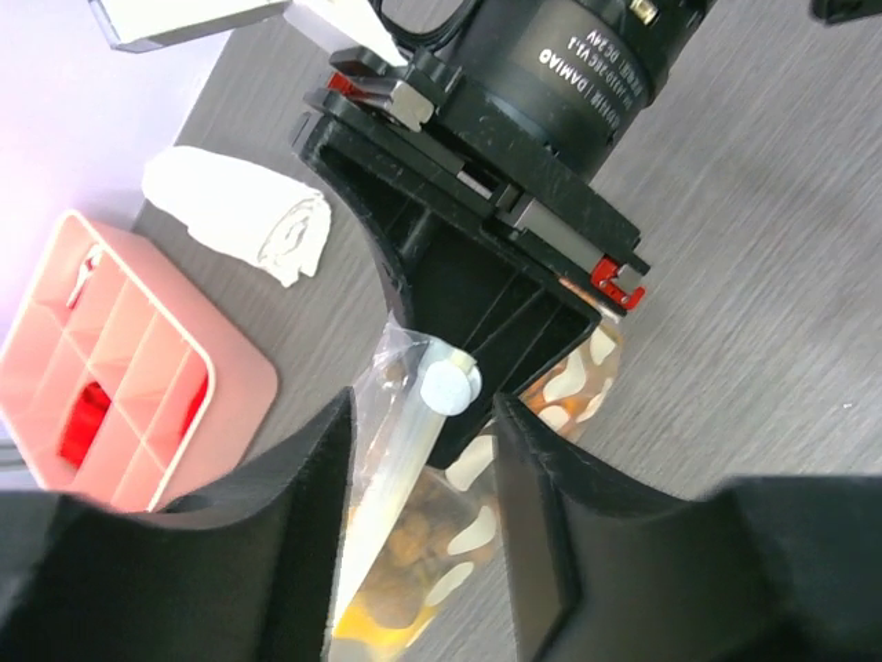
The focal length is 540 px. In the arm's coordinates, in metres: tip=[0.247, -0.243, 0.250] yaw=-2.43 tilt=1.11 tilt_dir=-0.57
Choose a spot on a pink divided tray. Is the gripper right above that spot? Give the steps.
Pink divided tray: at (190, 389)
Spot straight below the gripper: (464, 401)
Offset right in the picture ~ -0.350 m
Offset up in the picture ~ 0.019 m
Picture right, in the arm's axes = (cos(yaw), sin(yaw)) = (cos(-2.43), sin(-2.43)) = (-0.757, -0.653)
Picture up, in the arm's axes = (-sin(yaw), cos(yaw)) = (0.653, -0.757)
Move = offset right * picture right + offset up * picture up = -0.350 * (-0.757, -0.653) + 0.019 * (0.653, -0.757) = (0.277, 0.214) m
New position = tip + move = (0.247, -0.243) + (0.277, 0.214) = (0.524, -0.029) m
Length of the move = sqrt(0.277**2 + 0.214**2) = 0.350 m
Lined up (within 0.02 m)? 0.350 >= 0.02, so no
